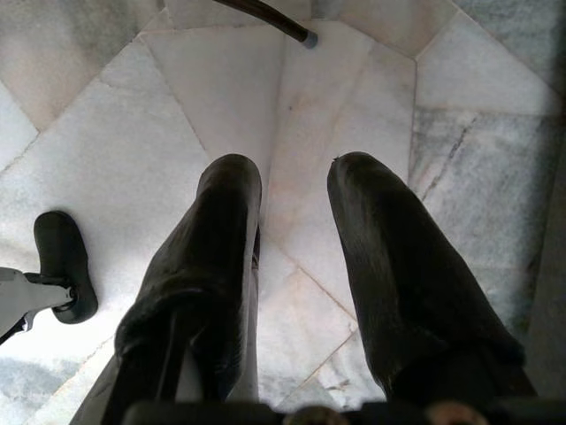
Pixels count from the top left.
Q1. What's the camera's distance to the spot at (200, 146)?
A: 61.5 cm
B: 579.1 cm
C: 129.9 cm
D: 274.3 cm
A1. A

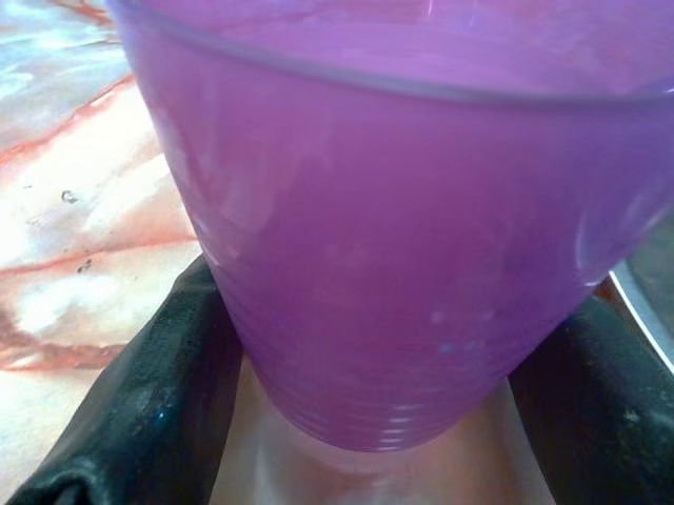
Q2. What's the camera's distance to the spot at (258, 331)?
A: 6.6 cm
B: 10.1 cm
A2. A

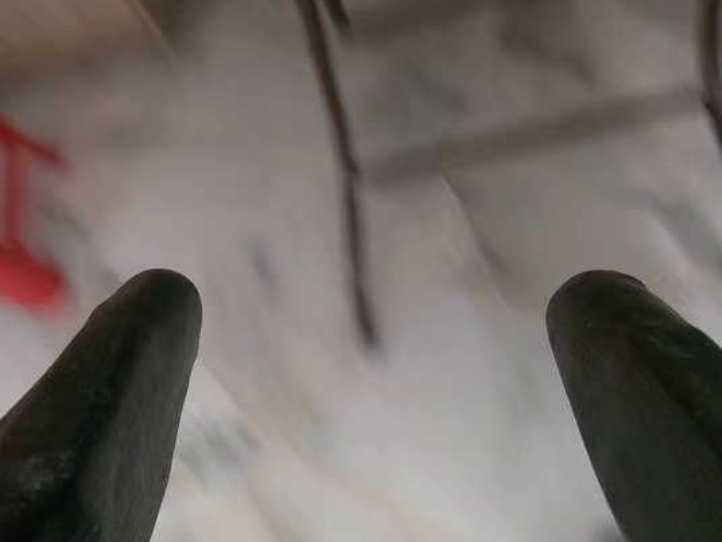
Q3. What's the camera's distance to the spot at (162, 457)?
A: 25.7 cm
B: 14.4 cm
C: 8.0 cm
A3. C

